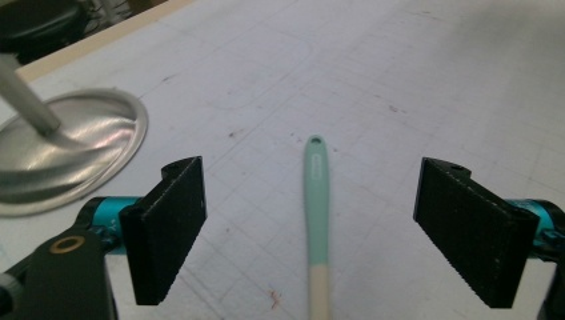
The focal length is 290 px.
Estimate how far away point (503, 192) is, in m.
0.204
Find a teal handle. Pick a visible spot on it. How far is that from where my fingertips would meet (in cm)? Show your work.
Where the fingertips would meet: at (307, 179), depth ≈ 11.4 cm
Teal handle: at (316, 172), depth ≈ 22.1 cm
Ahead = object depth − fingertip depth = 22.1 − 11.4 = 10.7 cm
Right of the fingertips ≈ 1.6 cm
Down from the fingertips ≈ 0.2 cm
Distance = √(ahead² + right² + down²) = √(10.7² + 1.6² + 0.2²) = 10.8 cm
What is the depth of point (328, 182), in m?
0.217
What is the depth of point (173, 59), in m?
0.335
